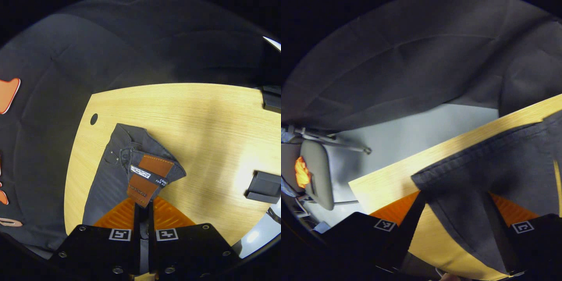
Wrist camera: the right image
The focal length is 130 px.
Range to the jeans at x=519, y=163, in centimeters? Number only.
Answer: 13.4
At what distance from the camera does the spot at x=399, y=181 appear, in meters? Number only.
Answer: 0.168
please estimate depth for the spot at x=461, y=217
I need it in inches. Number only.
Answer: 5.6
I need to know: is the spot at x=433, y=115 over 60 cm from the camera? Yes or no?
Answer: Yes.
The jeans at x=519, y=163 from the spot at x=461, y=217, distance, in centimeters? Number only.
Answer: 12.4
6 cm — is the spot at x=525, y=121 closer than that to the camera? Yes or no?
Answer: No.
